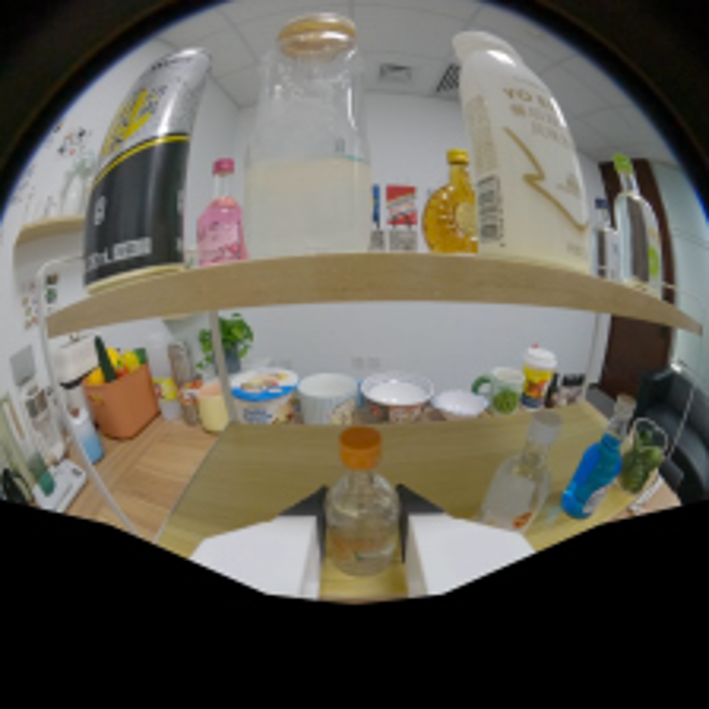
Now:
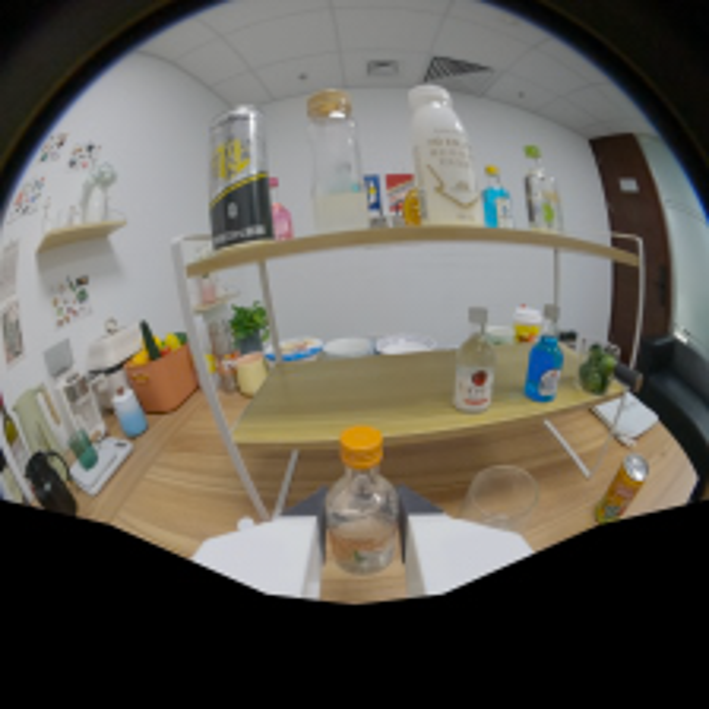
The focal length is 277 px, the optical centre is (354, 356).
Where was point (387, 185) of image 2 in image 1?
[387, 196]
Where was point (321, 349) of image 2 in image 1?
[295, 388]
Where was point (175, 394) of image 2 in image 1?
[133, 420]
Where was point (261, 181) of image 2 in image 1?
[169, 151]
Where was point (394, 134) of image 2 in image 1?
[400, 144]
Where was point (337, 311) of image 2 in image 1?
[324, 328]
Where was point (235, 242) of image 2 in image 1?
[100, 274]
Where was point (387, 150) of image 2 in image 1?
[391, 160]
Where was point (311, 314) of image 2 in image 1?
[297, 329]
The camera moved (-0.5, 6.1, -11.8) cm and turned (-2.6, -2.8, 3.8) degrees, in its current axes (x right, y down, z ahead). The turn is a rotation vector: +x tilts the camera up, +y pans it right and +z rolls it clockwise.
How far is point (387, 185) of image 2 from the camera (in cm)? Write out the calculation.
Match in image 1: (387, 196)
Lens distortion: too large to triangulate
Estimated depth ~ 171.2 cm
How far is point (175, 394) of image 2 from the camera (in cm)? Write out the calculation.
Match in image 1: (133, 420)
Lens distortion: too large to triangulate
Estimated depth ~ 61.5 cm
